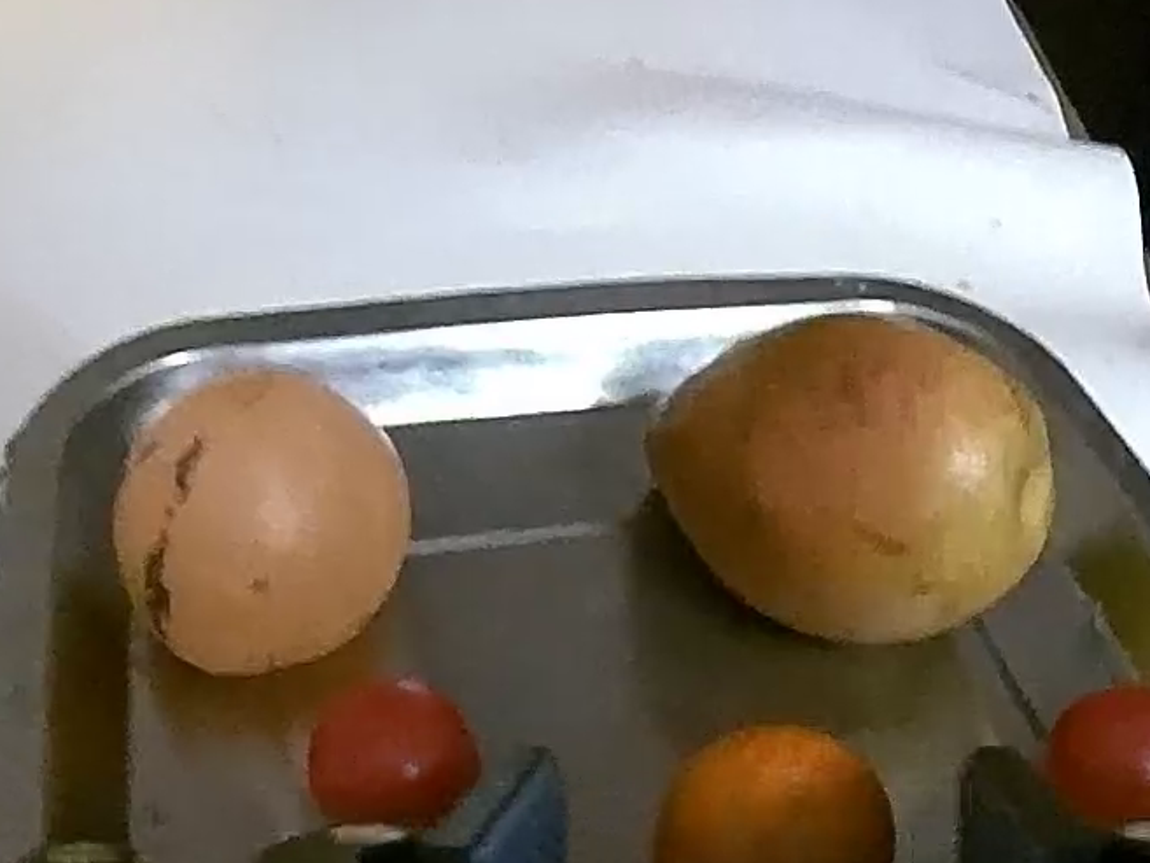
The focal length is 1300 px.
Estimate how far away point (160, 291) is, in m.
0.263
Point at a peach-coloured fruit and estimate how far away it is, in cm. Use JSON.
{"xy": [263, 519], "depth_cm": 17.7}
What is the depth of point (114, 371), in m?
0.221
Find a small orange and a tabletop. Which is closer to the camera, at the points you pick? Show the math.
Small orange: at (774, 844), depth ≈ 16.2 cm
Tabletop: at (485, 88), depth ≈ 35.7 cm
Depths: 16.2 < 35.7
Answer: small orange
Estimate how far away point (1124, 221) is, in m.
0.349
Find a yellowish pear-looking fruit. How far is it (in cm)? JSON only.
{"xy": [851, 475], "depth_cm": 18.8}
